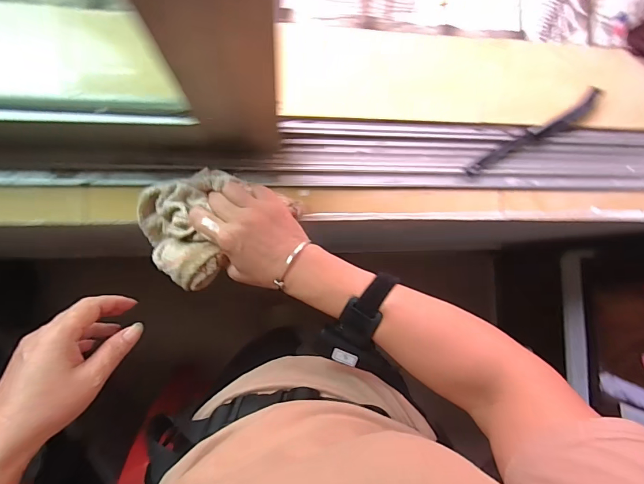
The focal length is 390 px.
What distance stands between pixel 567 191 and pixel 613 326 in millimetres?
620

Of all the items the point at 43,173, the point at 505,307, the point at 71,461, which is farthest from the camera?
the point at 505,307

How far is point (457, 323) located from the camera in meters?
0.323

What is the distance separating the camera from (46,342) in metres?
0.311

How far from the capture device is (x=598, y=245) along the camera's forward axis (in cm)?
89.3

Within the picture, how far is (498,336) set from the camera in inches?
12.22

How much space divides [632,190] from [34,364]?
2.340 feet

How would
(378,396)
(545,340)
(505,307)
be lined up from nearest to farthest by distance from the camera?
1. (378,396)
2. (545,340)
3. (505,307)

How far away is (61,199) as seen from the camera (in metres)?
0.443

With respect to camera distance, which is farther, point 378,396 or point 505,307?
point 505,307

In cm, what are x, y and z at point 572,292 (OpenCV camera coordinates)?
(66.1, 13.2, 97.1)

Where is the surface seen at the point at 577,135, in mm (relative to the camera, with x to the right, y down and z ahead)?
(355, -146, 516)

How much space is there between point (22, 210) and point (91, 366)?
222 mm

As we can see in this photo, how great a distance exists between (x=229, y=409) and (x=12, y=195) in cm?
32.9

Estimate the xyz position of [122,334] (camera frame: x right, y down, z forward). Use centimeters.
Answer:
(-18.0, 8.4, 36.0)

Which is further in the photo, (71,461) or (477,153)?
(71,461)

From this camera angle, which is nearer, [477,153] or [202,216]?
[202,216]

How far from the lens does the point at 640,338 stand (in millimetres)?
862

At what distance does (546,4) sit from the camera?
1.761 ft

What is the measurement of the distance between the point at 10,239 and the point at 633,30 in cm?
147.7

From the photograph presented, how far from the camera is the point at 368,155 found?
1.637 feet

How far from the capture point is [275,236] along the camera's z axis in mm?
382

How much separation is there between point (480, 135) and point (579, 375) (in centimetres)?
81.7
